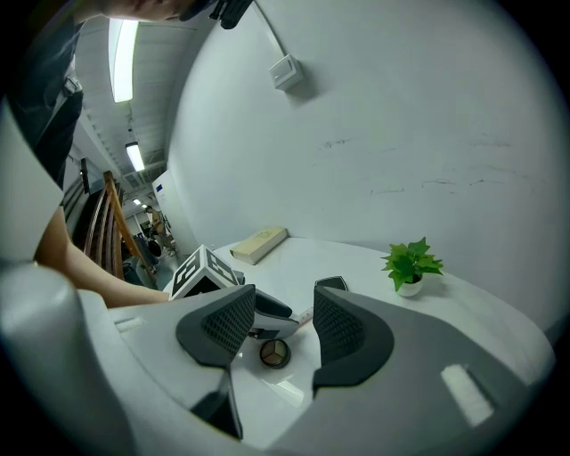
> Estimate the camera's range to point (187, 151). Answer in mm.
1105 mm
> Check whether point (259, 212) lies at a greater depth than point (313, 262).
Yes
> In three-dimensional space, how far apart are point (234, 180) and point (308, 240)? Answer in mm.
528 mm
> Please determine how far apart point (183, 213) and point (187, 151) are. Answer in mm.
2012 mm
> What's the distance to point (183, 213) from the camera position? Answer in mm.
2573 mm
> Let me know whether point (234, 180) is farther from the camera than 1000 mm.
No
> How far is point (313, 262) to point (259, 212)? Answer in mm.
407 mm
> Is it point (308, 240) or point (349, 207) that's farther from the camera?
Point (308, 240)
